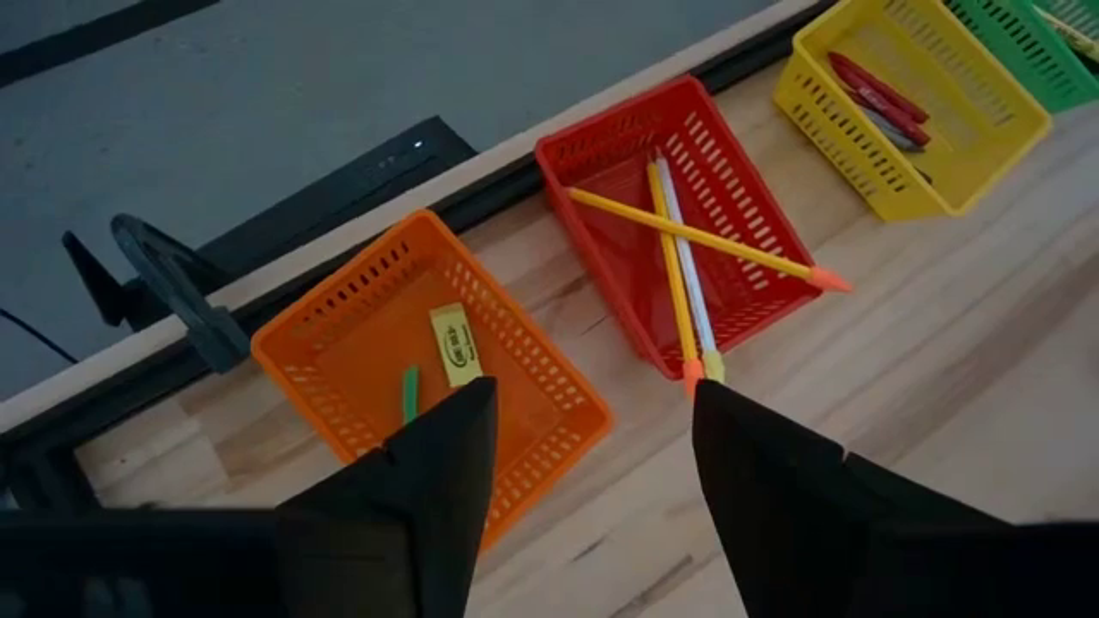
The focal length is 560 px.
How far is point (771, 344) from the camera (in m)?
0.363
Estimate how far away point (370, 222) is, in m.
0.332
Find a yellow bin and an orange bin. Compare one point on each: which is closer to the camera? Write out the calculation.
Yellow bin: at (905, 40), depth ≈ 39.5 cm
Orange bin: at (337, 349), depth ≈ 32.1 cm
Depths: 32.1 < 39.5
Answer: orange bin
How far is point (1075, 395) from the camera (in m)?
0.390
